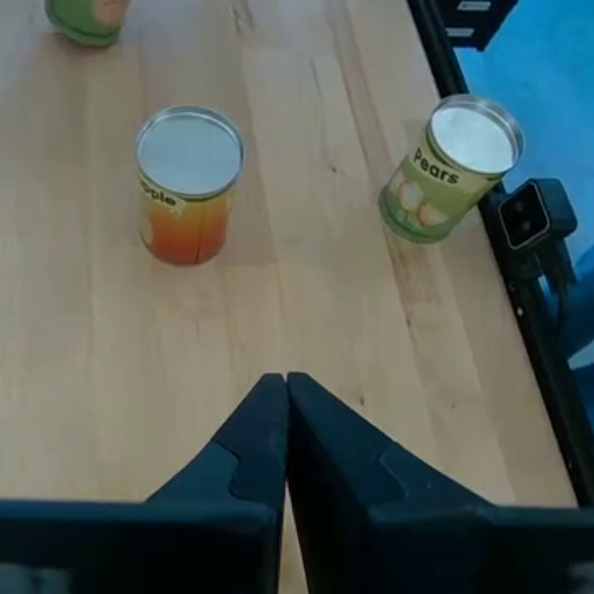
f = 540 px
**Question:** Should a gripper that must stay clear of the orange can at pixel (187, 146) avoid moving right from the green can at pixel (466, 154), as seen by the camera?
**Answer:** no

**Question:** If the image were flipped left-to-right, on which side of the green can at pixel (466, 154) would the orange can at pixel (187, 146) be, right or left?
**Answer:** right

